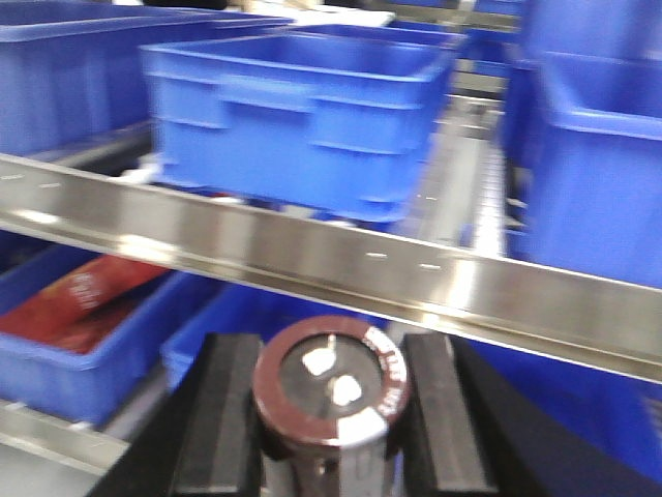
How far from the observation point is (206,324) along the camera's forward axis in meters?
1.03

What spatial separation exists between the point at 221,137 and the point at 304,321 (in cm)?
50.2

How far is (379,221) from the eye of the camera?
571 mm

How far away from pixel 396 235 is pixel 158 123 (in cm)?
30.7

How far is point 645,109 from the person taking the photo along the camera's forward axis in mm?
772

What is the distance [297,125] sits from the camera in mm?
547

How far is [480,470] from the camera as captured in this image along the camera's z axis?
81 millimetres

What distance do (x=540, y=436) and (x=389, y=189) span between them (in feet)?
1.61

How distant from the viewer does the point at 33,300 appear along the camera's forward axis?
3.921 feet

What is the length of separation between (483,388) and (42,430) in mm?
1076

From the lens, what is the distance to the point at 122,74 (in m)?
0.76

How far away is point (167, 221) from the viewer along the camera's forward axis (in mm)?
598

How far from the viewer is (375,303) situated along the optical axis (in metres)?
0.56

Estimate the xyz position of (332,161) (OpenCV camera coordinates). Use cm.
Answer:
(0.3, -7.7, 55.8)

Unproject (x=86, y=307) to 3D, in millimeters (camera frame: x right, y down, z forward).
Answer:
(-552, 170, 1172)

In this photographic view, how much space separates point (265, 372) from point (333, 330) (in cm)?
1.7

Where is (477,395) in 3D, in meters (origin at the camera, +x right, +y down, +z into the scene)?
(0.026, 0.029, 0.093)

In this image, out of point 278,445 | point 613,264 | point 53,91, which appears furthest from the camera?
point 53,91

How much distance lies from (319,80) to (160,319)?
0.68 m

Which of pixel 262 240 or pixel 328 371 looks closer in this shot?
pixel 328 371

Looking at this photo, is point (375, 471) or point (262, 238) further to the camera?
point (262, 238)

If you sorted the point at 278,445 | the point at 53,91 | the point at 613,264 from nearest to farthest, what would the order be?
1. the point at 278,445
2. the point at 613,264
3. the point at 53,91
